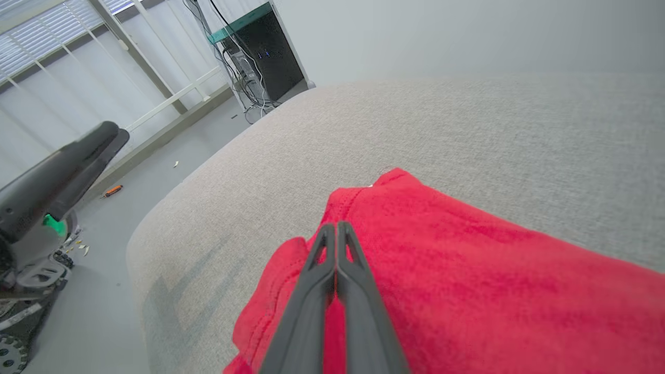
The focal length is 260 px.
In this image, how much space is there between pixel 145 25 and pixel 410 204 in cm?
267.3

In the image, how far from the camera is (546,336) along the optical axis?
9.0 cm

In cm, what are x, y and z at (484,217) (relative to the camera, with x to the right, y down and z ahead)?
(8.0, 0.5, 13.2)

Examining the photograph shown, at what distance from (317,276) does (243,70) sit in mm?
1725

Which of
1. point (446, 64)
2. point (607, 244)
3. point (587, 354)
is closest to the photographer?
point (587, 354)

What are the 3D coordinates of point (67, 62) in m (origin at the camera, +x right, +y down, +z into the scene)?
(-1.894, -1.043, 1.730)

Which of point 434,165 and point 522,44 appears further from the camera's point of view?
point 522,44

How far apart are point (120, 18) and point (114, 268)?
6.086 feet

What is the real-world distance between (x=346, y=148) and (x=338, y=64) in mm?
685

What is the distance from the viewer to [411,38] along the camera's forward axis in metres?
0.62

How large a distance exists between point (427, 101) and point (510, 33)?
36.4 cm

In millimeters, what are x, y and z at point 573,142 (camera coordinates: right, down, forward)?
(171, -46, 175)

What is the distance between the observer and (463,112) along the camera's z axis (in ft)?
0.83

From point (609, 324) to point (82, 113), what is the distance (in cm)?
279.5

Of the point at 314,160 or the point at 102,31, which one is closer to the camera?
the point at 314,160

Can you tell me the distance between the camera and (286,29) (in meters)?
0.88

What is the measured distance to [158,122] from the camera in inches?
84.87

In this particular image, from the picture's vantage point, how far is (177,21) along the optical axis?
1976mm

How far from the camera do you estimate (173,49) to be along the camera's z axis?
202.8 cm

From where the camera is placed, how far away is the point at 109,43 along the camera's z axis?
5.983 feet

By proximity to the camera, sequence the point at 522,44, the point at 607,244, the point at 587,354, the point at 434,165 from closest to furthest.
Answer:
1. the point at 587,354
2. the point at 607,244
3. the point at 434,165
4. the point at 522,44

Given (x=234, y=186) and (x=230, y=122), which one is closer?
(x=234, y=186)

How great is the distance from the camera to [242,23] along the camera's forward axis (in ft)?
4.38
